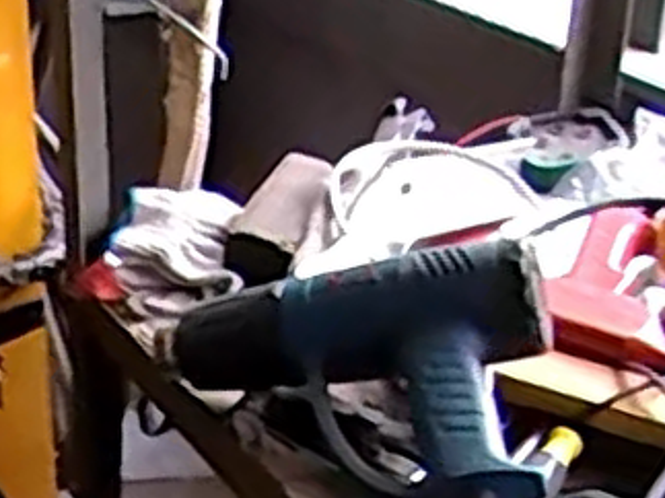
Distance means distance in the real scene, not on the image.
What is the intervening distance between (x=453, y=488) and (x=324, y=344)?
158 millimetres

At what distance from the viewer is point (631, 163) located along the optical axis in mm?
1092

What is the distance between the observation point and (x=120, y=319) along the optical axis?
36.61 inches

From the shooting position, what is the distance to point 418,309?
29.66 inches

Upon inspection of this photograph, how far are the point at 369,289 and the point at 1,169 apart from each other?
45.3cm

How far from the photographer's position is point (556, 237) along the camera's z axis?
924 mm

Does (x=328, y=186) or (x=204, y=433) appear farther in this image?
(x=328, y=186)

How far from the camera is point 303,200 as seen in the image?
0.995m

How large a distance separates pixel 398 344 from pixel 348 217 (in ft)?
0.660

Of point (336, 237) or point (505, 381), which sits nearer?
point (505, 381)

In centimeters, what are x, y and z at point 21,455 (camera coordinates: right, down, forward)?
(-28.2, 18.8, 115.9)

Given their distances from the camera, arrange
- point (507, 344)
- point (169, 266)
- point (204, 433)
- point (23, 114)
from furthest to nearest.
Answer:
1. point (23, 114)
2. point (169, 266)
3. point (204, 433)
4. point (507, 344)

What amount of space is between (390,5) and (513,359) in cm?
86.8

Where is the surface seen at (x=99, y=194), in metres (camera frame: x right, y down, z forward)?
(-0.171, -0.040, 0.943)

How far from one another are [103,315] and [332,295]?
0.708 feet

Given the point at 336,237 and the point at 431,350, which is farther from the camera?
the point at 336,237

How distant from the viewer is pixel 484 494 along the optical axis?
2.136 ft

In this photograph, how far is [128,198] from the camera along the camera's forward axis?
3.169 feet

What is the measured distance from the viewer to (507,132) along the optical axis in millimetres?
1132

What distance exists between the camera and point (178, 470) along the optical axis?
5.936ft

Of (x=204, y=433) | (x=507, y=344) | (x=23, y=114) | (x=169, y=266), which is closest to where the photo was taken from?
(x=507, y=344)

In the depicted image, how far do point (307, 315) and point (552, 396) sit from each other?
15.5 centimetres

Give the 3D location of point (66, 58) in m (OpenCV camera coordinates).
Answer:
(-0.192, -0.138, 0.929)
